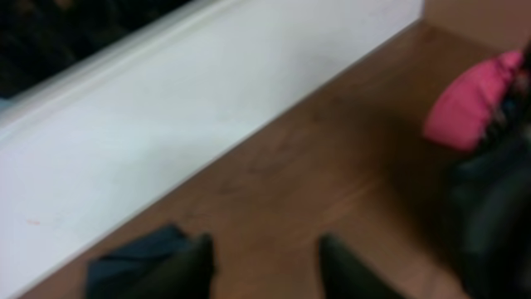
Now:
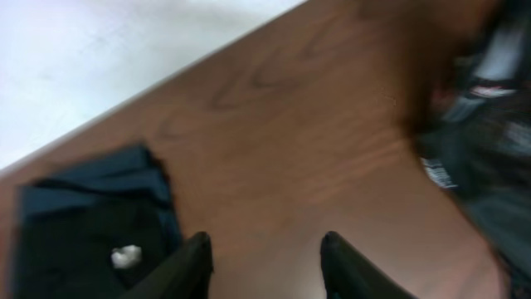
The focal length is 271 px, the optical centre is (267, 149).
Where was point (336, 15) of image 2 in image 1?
[298, 122]
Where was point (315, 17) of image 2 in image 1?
[285, 125]
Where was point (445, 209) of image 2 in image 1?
[396, 236]
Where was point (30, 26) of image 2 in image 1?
[115, 152]
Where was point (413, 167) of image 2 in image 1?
[367, 210]
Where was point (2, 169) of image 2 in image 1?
[66, 259]
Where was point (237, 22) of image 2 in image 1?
[234, 135]
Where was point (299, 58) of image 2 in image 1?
[277, 151]
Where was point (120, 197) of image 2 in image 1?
[159, 260]
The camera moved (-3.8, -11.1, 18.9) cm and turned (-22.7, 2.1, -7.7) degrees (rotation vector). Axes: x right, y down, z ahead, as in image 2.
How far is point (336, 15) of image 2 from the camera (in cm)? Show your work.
Same point in image 1: (298, 122)
Lens distortion: small
Without the rotation = (298, 122) rotated by (22.7, -2.1, 7.7) degrees = (303, 8)
Parallax in x = 303 - 336 = -33 px
Pixels from centre = 303 - 267 = 36 px
Depth = (focal length × move right - pixels from centre × move ahead) / parallax = (271 × (-3.8) - 36 × 18.9) / (-33) = (-1029.8 - 680.4) / (-33) = -1710.2 / (-33) = 51.8 cm
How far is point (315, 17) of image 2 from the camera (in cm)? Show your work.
Same point in image 1: (285, 125)
Lens distortion: small
Without the rotation = (285, 125) rotated by (22.7, -2.1, 7.7) degrees = (288, 9)
Parallax in x = 288 - 315 = -27 px
Pixels from centre = 288 - 267 = 21 px
Depth = (focal length × move right - pixels from centre × move ahead) / parallax = (271 × (-3.8) - 21 × 18.9) / (-27) = (-1029.8 - 396.9) / (-27) = -1426.7 / (-27) = 52.8 cm
